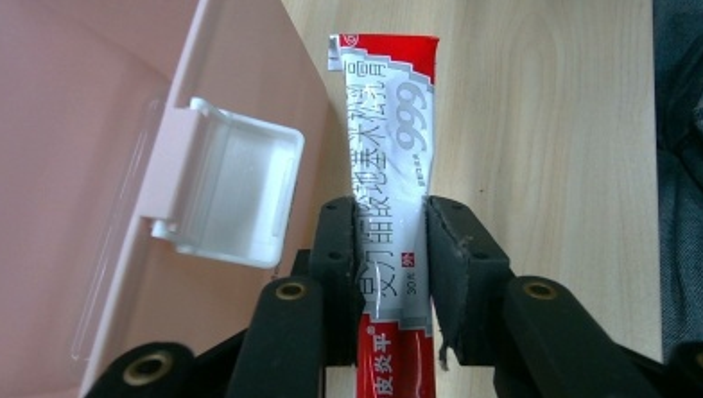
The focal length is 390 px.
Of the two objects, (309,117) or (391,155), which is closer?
(391,155)

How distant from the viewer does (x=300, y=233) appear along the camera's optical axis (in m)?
0.214

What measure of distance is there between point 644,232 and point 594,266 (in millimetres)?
30

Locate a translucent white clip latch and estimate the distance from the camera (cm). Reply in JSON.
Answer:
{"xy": [230, 194], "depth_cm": 12.0}

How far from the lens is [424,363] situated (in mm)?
84

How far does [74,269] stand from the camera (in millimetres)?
246

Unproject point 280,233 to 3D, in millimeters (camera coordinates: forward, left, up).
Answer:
(121, 22, -11)

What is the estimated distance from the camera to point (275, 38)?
168 mm

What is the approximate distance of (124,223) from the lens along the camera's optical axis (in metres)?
0.262

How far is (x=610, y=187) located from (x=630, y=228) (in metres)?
0.023

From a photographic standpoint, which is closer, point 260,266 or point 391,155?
point 391,155

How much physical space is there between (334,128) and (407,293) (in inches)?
6.84

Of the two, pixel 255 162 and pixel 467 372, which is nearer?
pixel 255 162

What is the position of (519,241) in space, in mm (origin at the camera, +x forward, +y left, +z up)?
(199, -87, -22)

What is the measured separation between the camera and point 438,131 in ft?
0.745

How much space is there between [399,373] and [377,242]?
2.9 centimetres

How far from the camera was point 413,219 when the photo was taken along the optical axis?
0.088 m

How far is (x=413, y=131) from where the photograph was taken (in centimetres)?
9.4
